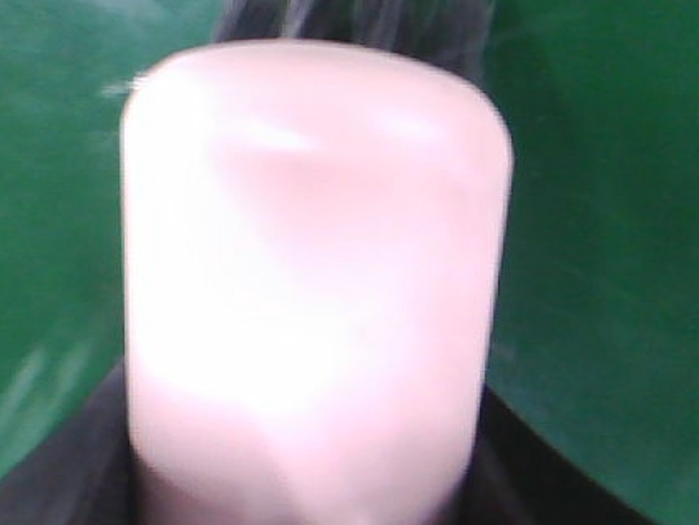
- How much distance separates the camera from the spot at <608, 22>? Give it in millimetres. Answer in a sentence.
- Seen from the camera, the spot at <608, 22> lies at a depth of 135 millimetres.
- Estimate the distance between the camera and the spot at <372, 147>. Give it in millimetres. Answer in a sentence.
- The z-distance from the camera to the spot at <372, 147> is 82 millimetres.
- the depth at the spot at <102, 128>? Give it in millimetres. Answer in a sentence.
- The spot at <102, 128> appears at a camera distance of 142 millimetres.
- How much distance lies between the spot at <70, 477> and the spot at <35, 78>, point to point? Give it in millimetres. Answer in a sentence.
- The distance of the spot at <70, 477> from the spot at <35, 78> is about 82 millimetres.
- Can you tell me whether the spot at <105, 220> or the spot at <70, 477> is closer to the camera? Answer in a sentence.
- For the spot at <105, 220> versus the spot at <70, 477>, closer to the camera is the spot at <70, 477>.
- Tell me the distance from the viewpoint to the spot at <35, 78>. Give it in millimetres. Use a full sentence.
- The distance from the camera to the spot at <35, 78> comes out to 139 millimetres.
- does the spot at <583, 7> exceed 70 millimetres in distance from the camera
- Yes.
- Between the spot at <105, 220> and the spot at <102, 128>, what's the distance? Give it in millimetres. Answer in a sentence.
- Measured point to point, the spot at <105, 220> and the spot at <102, 128> are 18 millimetres apart.
